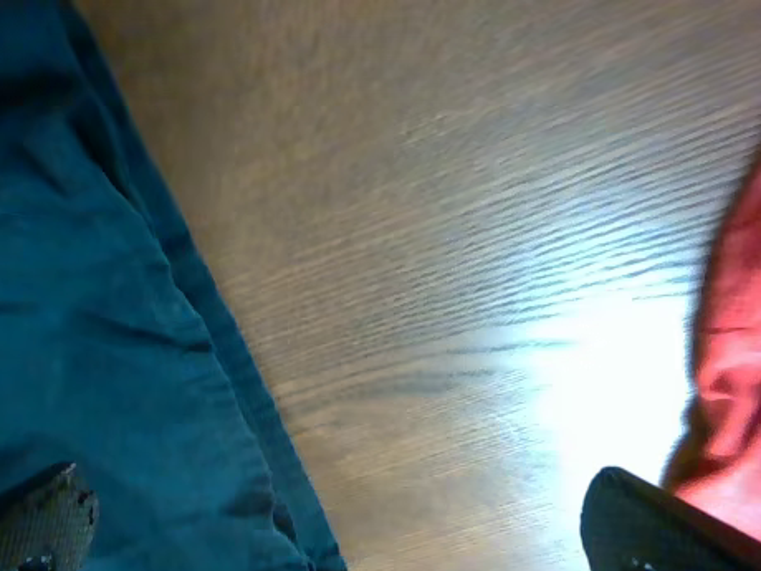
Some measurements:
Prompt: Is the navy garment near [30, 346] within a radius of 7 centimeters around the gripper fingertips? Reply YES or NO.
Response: NO

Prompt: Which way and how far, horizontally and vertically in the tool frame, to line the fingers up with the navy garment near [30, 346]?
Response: 11.7 centimeters left / 3.1 centimeters down

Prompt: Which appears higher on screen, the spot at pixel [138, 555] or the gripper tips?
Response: the gripper tips

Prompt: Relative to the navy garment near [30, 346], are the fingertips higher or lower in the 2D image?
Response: lower

